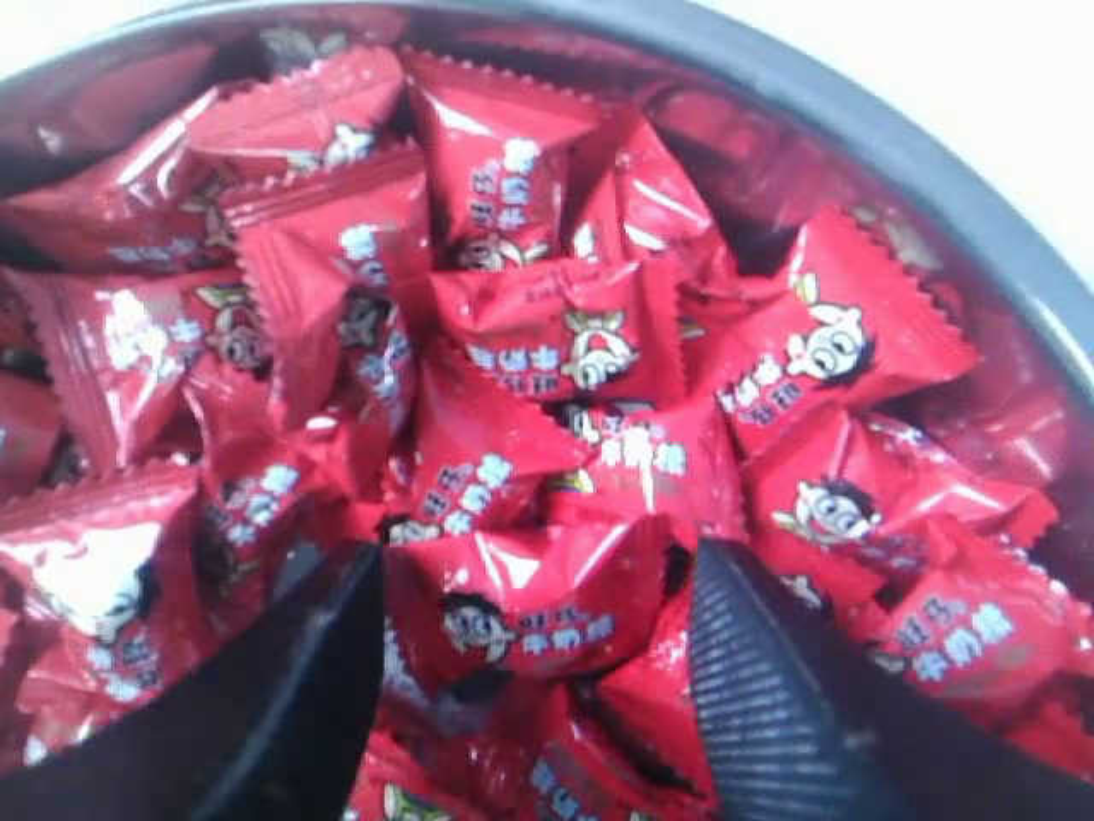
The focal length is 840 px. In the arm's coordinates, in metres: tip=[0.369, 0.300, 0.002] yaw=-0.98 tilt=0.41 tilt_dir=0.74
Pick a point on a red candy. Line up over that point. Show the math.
Red candy: at (499, 129)
Where the gripper would land: (541, 593)
Error right in the picture ~ -0.007 m
Error up in the picture ~ 0.067 m
Picture right, in the arm's axes = (cos(yaw), sin(yaw)) = (cos(-0.98), sin(-0.98)) = (0.557, -0.830)
Picture up, in the arm's axes = (-sin(yaw), cos(yaw)) = (0.830, 0.557)
Move = error right * picture right + error up * picture up = -0.007 * (0.557, -0.830) + 0.067 * (0.830, 0.557) = (0.052, 0.043) m
New position = tip + move = (0.369, 0.300) + (0.052, 0.043) = (0.421, 0.343) m
Distance to move = sqrt(0.052**2 + 0.043**2) = 0.067 m
Lined up before the move (within 0.02 m)? 0.067 >= 0.02, so no
